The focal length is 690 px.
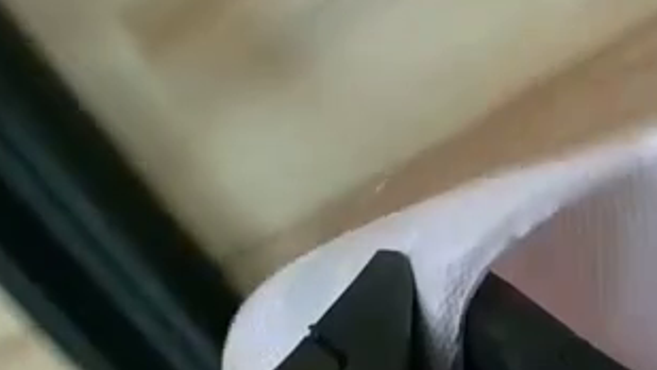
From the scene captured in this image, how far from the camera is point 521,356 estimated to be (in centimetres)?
6.9

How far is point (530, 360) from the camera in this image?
0.068 meters

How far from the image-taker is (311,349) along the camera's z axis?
72 millimetres

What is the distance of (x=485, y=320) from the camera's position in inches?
3.09

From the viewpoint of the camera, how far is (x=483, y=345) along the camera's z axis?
0.074 m
